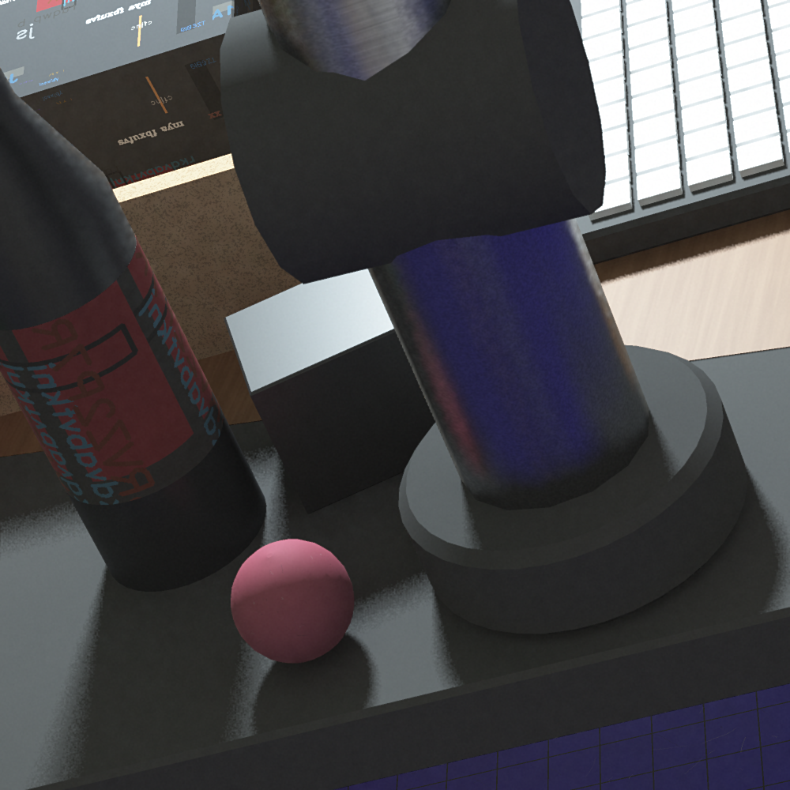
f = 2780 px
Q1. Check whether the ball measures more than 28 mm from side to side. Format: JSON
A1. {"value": true}

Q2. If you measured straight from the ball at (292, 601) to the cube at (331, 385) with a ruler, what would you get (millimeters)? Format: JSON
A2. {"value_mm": 94}

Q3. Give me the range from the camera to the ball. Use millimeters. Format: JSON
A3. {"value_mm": 867}

